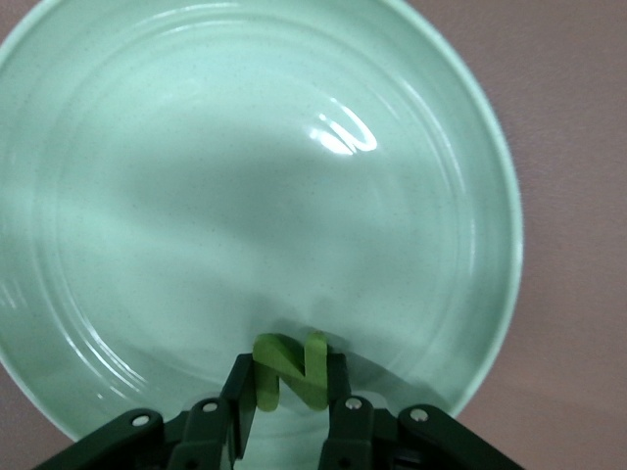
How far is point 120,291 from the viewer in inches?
6.18

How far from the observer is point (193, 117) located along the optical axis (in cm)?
14.1

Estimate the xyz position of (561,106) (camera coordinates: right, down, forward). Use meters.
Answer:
(0.088, -0.046, 0.134)

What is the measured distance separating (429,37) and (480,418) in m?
0.149

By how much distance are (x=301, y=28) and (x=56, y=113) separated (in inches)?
3.73

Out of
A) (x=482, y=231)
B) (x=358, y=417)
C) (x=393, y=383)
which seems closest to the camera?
(x=358, y=417)

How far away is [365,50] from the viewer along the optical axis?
127mm

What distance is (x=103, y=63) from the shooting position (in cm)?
13.5

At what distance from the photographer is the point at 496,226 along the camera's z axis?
0.124 metres

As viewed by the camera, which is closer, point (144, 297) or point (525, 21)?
point (525, 21)

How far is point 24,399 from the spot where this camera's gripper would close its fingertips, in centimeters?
12.7

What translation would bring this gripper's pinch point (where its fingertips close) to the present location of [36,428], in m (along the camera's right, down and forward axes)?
(-0.122, 0.031, 0.015)

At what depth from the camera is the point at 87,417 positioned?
151mm

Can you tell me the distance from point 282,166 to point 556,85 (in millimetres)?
102

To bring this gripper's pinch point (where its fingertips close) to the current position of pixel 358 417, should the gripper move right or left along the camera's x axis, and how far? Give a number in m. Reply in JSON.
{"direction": "right", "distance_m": 0.023}

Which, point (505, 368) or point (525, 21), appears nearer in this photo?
point (525, 21)

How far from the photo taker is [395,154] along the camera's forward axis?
13.7 centimetres

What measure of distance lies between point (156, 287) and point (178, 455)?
82 mm

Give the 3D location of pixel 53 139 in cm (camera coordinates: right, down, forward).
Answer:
(-9.9, -3.7, 14.2)

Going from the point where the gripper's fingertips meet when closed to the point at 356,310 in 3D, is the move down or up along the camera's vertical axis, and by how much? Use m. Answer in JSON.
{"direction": "up", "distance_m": 0.030}

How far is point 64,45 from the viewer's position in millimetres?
127

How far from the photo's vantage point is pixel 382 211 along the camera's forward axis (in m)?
0.142

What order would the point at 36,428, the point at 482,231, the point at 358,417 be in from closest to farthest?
the point at 358,417 < the point at 482,231 < the point at 36,428

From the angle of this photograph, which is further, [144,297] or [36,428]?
[36,428]

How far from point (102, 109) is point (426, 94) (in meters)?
0.118

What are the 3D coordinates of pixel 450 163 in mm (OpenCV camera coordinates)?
(46, -25, 131)

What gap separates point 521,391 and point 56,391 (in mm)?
188
